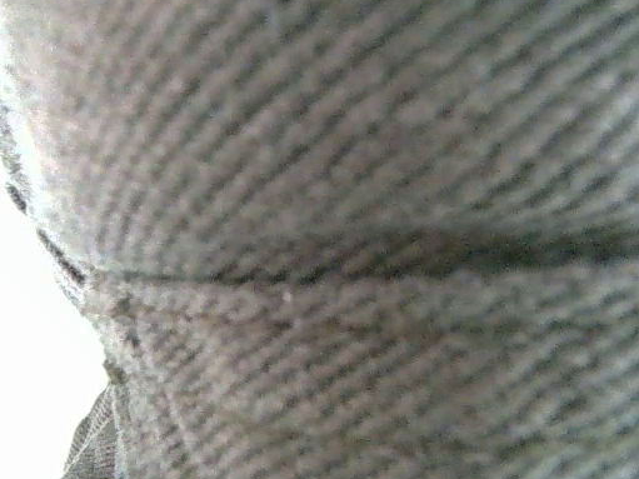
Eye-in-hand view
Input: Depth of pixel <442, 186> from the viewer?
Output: About 50 millimetres
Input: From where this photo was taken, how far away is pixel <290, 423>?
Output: About 58 millimetres
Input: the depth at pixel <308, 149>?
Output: About 51 millimetres
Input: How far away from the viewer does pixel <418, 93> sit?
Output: About 47 millimetres
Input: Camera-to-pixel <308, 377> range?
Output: About 57 millimetres
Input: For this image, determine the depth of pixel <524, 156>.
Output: About 48 millimetres
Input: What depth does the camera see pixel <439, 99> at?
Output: About 47 millimetres
